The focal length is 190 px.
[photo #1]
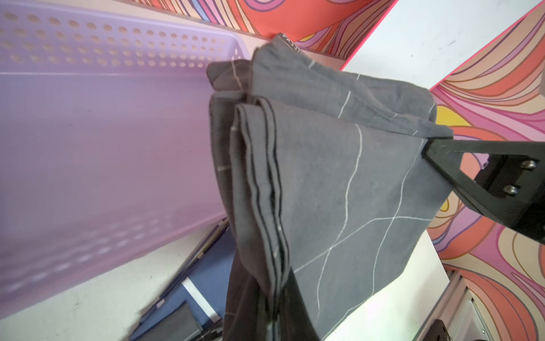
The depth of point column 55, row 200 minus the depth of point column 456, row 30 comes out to -0.196 m.
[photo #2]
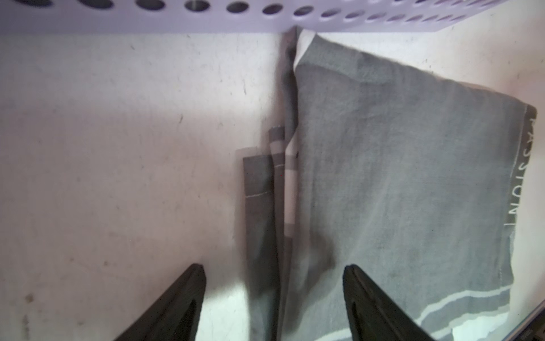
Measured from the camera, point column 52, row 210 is 0.075 m away.
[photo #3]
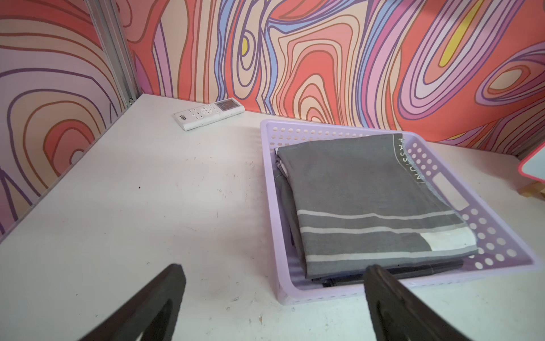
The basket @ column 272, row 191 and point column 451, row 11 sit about 0.536 m from each other.
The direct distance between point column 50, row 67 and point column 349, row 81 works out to 0.580 m.
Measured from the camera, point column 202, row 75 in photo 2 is 0.089 m away.
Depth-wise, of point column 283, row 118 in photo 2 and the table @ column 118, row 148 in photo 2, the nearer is the table @ column 118, row 148 in photo 2.
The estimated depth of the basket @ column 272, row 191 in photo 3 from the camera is 0.235 m.
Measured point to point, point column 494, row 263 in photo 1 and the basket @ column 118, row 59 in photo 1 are 0.906 m apart.
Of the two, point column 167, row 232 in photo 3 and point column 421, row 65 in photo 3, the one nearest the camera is point column 167, row 232 in photo 3.
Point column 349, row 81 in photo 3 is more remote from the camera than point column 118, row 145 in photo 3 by 0.143 m.
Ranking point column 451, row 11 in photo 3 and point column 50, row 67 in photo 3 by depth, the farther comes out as point column 451, row 11 in photo 3.
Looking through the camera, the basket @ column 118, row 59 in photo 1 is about 0.260 m away.
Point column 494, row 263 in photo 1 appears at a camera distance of 0.497 m.
